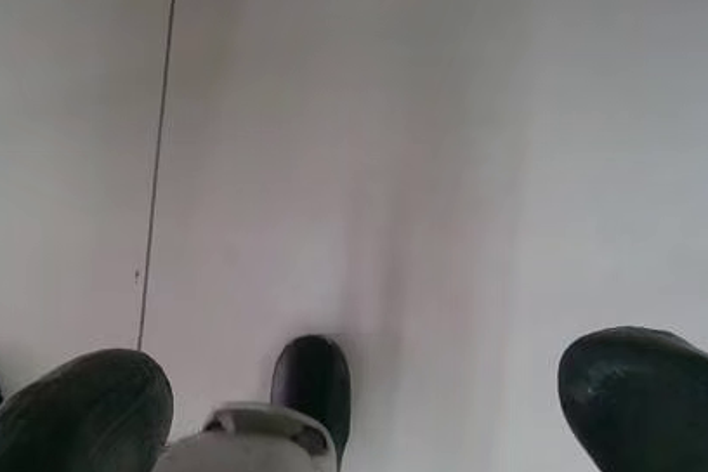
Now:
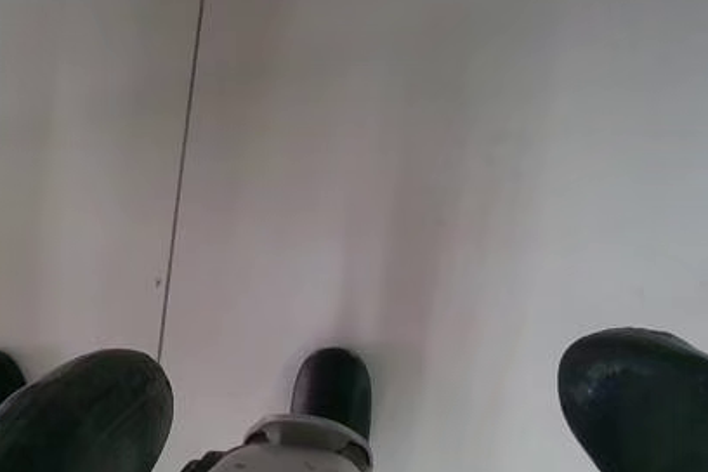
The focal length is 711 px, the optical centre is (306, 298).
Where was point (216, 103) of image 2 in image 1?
[189, 95]
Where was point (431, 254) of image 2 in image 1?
[407, 241]
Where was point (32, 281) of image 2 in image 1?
[9, 278]
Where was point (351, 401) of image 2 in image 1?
[329, 390]
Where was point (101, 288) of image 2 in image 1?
[79, 283]
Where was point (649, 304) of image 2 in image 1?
[626, 287]
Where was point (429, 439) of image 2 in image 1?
[409, 426]
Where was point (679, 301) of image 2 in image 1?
[655, 283]
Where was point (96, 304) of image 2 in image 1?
[74, 299]
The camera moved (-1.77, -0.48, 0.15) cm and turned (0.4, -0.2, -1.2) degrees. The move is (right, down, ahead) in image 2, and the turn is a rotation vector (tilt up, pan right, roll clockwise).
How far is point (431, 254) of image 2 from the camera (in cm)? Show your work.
In image 1: (407, 241)
Lens distortion: small
Corrected for the turn = (407, 241) rotated by (-0.4, 0.2, 1.2) degrees = (411, 248)
Disparity in x = 411 − 431 = -20 px
Pixels from centre = 411 − 306 = 105 px
Depth = (focal length × move right − pixels from centre × move ahead) / disparity = (711 × (-1.77) − 105 × 0.15) / (-20) = (-1258.47 − 15.75) / (-20) = -1274.22 / (-20) = 63.7 cm
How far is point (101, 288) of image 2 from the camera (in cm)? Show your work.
In image 1: (79, 283)
Lens distortion: small
Corrected for the turn = (79, 283) rotated by (-0.4, 0.2, 1.2) degrees = (82, 283)
Disparity in x = 82 − 101 = -19 px
Pixels from centre = 82 − 306 = -224 px
Depth = (focal length × move right − pixels from centre × move ahead) / disparity = (711 × (-1.77) − (-224) × 0.15) / (-19) = (-1258.47 − (-33.6)) / (-19) = -1224.87 / (-19) = 64.5 cm
